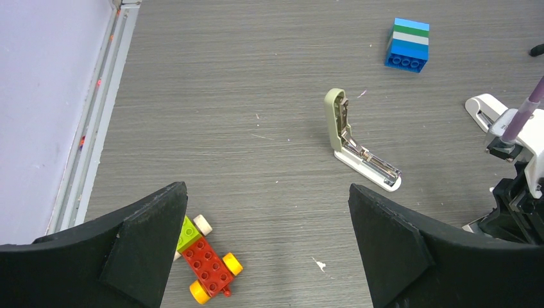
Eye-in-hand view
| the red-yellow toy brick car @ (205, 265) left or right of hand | Left |
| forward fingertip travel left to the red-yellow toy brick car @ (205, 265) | 2.8 centimetres |
